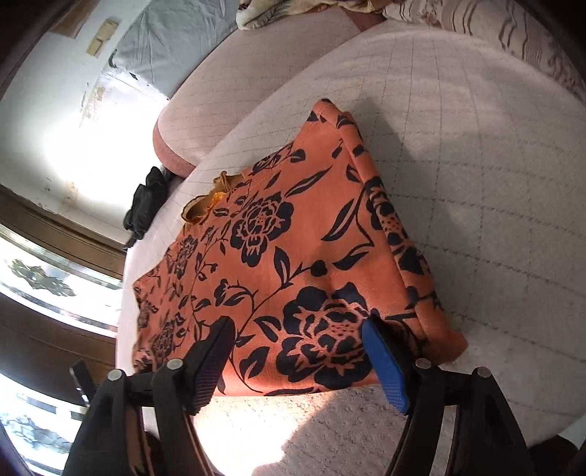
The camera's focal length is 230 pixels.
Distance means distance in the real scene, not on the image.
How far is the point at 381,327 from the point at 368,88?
Approx. 27.0 cm
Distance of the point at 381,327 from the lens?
Approx. 9.6 cm
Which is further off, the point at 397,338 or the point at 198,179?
The point at 198,179
